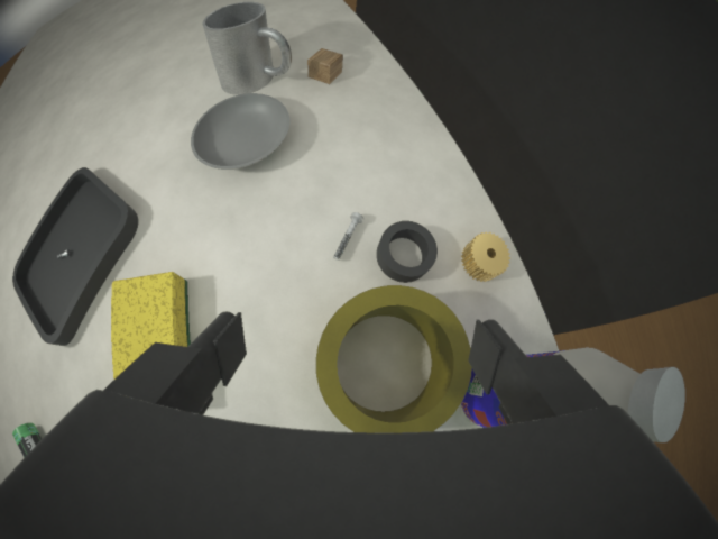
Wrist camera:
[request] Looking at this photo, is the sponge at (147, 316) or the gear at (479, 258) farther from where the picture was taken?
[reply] the gear
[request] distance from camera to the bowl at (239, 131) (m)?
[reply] 0.281 m
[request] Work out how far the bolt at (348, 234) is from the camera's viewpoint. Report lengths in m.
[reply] 0.253 m
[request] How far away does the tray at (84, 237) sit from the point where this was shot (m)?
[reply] 0.234 m
